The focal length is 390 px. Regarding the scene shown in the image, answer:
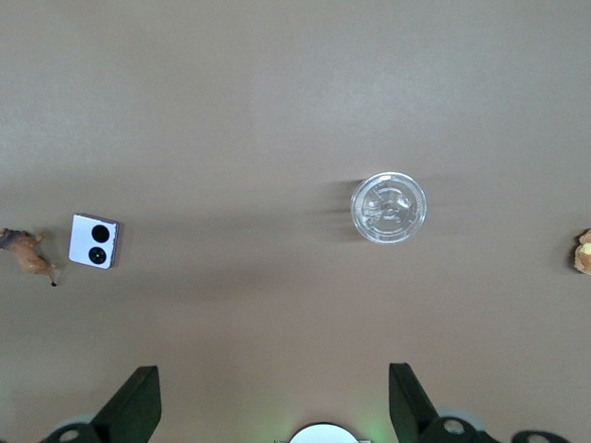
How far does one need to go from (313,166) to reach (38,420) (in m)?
0.732

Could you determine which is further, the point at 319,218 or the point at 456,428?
the point at 319,218

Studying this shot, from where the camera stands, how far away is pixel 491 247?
2.154 feet

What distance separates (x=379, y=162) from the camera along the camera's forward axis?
25.18 inches

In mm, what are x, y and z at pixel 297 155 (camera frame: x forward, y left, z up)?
(644, -4, 108)

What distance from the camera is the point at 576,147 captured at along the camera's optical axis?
620mm

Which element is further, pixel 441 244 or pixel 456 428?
pixel 441 244

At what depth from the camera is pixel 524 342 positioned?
68.6 centimetres

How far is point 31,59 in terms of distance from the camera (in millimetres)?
634

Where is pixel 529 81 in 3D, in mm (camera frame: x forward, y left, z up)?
(605, -366, 220)

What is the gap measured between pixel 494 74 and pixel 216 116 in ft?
1.459

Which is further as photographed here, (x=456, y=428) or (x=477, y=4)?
(x=477, y=4)

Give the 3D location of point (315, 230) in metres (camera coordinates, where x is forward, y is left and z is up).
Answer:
(0.665, -0.034, -0.015)

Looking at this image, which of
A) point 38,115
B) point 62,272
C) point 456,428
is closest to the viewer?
point 456,428

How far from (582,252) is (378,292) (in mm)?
341

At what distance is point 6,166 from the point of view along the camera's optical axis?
66.9 centimetres

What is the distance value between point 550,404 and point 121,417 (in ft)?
2.758

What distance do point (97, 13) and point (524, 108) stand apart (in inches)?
27.18

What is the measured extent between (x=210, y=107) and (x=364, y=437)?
66.8 cm

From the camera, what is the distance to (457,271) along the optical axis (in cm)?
66.7

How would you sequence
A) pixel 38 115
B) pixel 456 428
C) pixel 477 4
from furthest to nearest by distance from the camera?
pixel 38 115, pixel 477 4, pixel 456 428

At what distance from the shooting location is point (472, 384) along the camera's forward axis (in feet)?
2.316

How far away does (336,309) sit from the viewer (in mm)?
690
